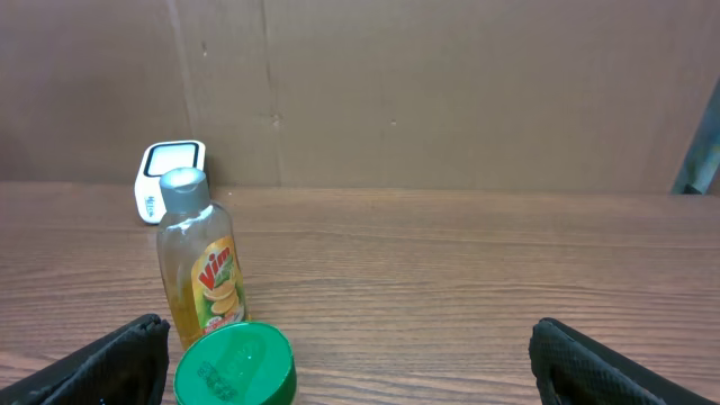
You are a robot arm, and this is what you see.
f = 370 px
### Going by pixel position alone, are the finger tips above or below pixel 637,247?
Below.

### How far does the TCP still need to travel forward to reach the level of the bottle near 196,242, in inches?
6.0 in.

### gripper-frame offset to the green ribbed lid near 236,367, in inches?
2.7 in to the left, 4.0 in down, 3.0 in forward.

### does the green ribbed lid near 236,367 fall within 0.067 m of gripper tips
No.

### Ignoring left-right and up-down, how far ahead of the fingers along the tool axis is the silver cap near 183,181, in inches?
6.4 in.

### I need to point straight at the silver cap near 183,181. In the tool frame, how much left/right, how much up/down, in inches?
4.7 in to the left, 0.8 in down.

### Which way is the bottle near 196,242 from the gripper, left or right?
Left.

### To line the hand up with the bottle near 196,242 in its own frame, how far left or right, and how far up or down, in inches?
4.6 in to the left, 2.6 in down.

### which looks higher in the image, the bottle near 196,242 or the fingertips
The bottle near 196,242.

